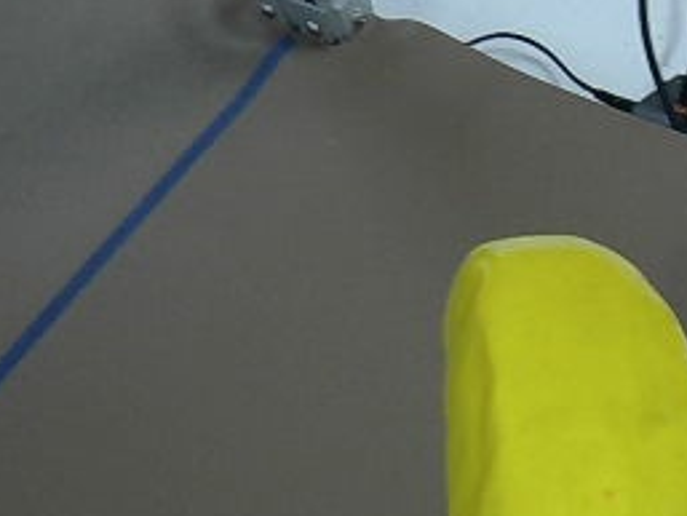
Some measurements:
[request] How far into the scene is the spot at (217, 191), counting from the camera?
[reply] 66.9 cm
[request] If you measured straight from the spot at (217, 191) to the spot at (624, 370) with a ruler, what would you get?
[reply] 54.0 cm
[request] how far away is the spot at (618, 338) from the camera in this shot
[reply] 14.4 cm
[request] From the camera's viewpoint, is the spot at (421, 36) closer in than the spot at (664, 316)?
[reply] no
